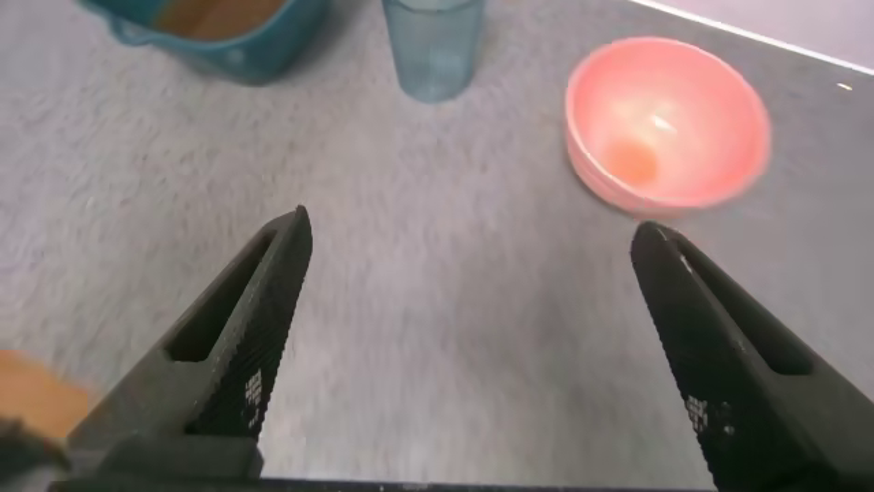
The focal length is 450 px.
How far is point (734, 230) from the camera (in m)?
0.373
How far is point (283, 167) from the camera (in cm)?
39.7
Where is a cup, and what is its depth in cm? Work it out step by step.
Location: (433, 44)
Endpoints: (392, 51), (477, 51)
Size in the image = 477 − 392 = 85 px
Actual size ≈ 7.2 cm
Distance = focal length × actual size / size in the image = 450 × 7.2 / 85 = 38.1 cm
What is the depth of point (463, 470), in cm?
30.8
